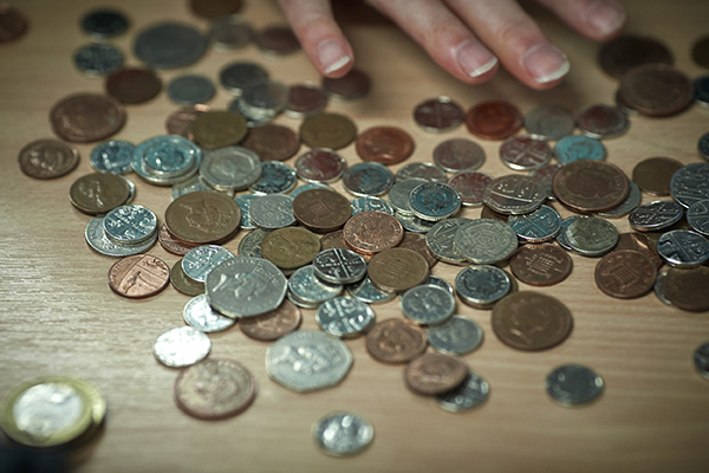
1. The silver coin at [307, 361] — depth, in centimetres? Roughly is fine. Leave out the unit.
31
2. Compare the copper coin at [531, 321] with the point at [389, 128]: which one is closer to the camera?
copper coin at [531, 321]
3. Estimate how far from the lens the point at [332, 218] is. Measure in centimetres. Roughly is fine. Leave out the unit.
34
